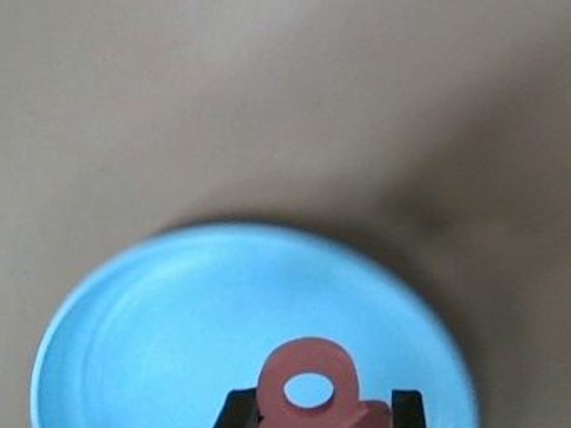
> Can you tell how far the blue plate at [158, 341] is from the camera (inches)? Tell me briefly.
12.1 in, roughly.
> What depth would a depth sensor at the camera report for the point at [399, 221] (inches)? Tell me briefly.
Looks like 10.7 in.
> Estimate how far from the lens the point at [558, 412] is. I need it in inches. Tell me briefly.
Close to 11.5 in.
